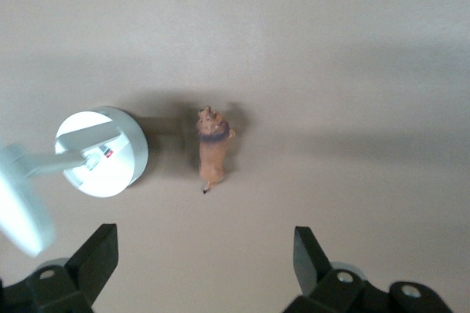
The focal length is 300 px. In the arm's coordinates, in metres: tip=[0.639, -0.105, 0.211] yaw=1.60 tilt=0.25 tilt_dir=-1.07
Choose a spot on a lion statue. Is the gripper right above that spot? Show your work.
Lion statue: pixel (212, 147)
Spot straight below the gripper: (255, 146)
Error right in the picture ≈ -0.038 m
Error up in the picture ≈ 0.015 m
Picture right, in the arm's axes = (cos(yaw), sin(yaw)) = (cos(1.60), sin(1.60)) = (-0.029, 1.000)
Picture up, in the arm's axes = (-sin(yaw), cos(yaw)) = (-1.000, -0.029)
Move = error right × picture right + error up × picture up = -0.038 × (-0.029, 1.000) + 0.015 × (-1.000, -0.029) = (-0.014, -0.038) m
New position = tip + move = (0.639, -0.105) + (-0.014, -0.038) = (0.625, -0.143) m
Distance to move = √((-0.014)² + (-0.038)²) = 0.040 m
Lined up (within 0.02 m)? 0.040 ≥ 0.02, so no
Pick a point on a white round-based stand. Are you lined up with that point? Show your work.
White round-based stand: pixel (103, 152)
Spot straight below the gripper: (255, 146)
Error right in the picture ≈ -0.200 m
Error up in the picture ≈ -0.011 m
Picture right, in the arm's axes = (cos(yaw), sin(yaw)) = (cos(1.60), sin(1.60)) = (-0.029, 1.000)
Picture up, in the arm's axes = (-sin(yaw), cos(yaw)) = (-1.000, -0.029)
Move = error right × picture right + error up × picture up = -0.200 × (-0.029, 1.000) + (-0.011) × (-1.000, -0.029) = (0.017, -0.200) m
New position = tip + move = (0.639, -0.105) + (0.017, -0.200) = (0.656, -0.305) m
Distance to move = √(0.017² + (-0.200)²) = 0.201 m
Lined up (within 0.02 m)? 0.201 ≥ 0.02, so no
